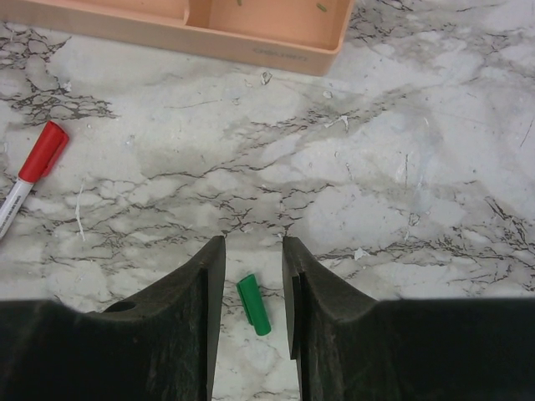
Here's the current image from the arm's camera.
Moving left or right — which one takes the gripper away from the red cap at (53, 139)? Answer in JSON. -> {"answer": "right"}
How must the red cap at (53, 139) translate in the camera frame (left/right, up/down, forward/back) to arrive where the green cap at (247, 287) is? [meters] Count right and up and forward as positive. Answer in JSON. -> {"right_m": 0.125, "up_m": -0.097, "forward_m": 0.009}
